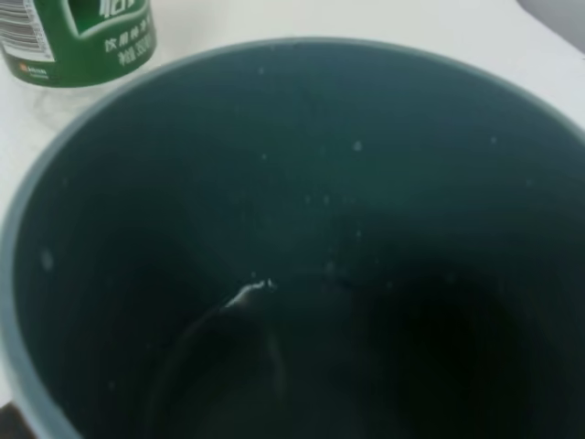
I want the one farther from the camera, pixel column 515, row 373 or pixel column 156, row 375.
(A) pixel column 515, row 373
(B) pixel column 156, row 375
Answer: B
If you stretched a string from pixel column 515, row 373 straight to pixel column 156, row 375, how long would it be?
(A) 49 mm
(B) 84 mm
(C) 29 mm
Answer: B
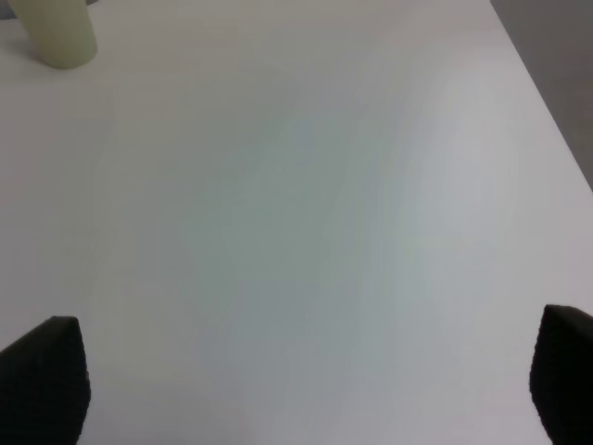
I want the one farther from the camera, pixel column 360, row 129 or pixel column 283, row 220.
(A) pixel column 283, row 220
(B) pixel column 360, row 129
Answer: B
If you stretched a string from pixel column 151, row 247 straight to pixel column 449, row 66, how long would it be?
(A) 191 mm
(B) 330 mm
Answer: B
